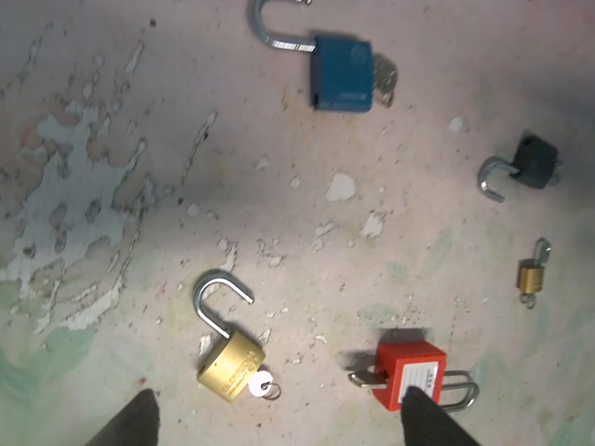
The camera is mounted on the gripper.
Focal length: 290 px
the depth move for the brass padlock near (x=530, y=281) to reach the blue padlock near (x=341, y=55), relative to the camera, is closer
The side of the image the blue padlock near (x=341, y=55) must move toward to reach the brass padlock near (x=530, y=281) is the right.
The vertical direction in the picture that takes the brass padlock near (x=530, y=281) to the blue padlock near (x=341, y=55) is up.
